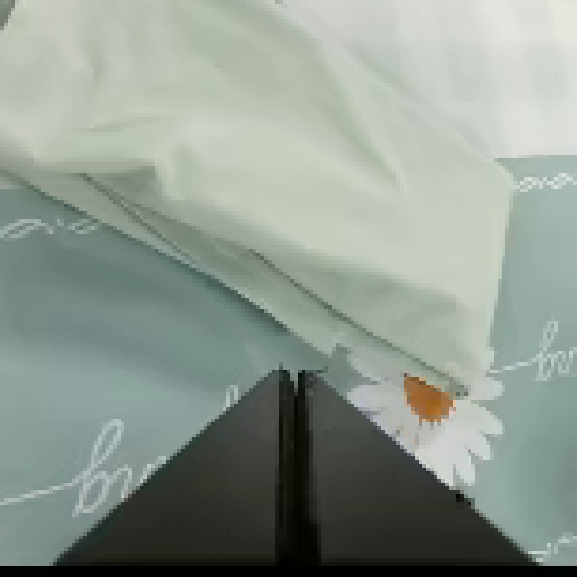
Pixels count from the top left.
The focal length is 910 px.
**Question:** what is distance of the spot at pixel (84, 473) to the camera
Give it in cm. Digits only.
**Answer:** 40.0

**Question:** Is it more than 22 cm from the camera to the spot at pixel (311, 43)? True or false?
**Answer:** true

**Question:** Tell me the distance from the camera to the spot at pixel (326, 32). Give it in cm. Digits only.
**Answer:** 52.8

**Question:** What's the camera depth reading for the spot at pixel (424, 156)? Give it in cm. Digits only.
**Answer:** 55.2

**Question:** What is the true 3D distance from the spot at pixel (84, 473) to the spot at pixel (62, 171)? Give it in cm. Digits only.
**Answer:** 13.7

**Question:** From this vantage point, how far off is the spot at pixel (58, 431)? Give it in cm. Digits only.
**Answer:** 39.7

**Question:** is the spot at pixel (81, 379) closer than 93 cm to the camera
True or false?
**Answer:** true

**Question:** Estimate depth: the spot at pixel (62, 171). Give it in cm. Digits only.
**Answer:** 41.9

